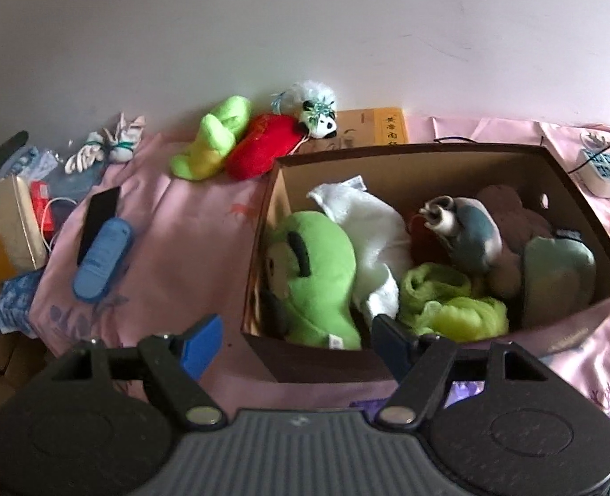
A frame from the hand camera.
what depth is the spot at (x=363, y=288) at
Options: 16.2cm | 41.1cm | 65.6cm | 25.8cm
25.8cm

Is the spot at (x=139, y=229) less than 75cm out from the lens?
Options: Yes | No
Yes

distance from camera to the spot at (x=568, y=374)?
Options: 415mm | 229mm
229mm

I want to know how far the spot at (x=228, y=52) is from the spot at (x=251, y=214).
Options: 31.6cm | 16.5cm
31.6cm

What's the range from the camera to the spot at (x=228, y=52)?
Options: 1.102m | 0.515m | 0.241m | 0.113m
0.515m

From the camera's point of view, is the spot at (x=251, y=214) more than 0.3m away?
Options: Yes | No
Yes

